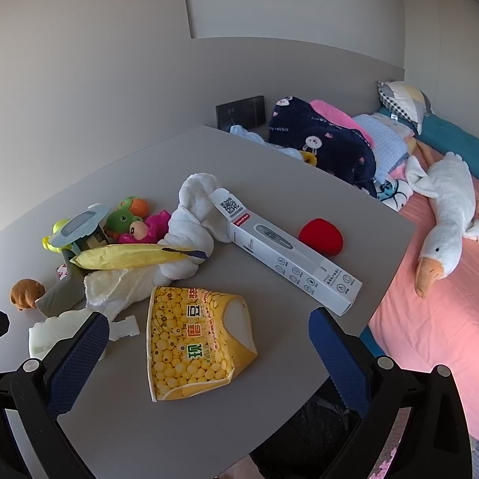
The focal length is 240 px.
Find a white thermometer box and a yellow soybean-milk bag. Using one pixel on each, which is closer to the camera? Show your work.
White thermometer box: at (284, 254), depth ≈ 21.2 cm
Yellow soybean-milk bag: at (200, 343), depth ≈ 17.9 cm
Comparison: 17.9 < 21.2
Closer to the camera: yellow soybean-milk bag
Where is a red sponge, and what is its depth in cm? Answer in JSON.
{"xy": [319, 234], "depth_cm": 23.2}
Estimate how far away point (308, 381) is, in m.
0.158
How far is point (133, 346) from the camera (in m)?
0.194
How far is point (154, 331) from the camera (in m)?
0.185
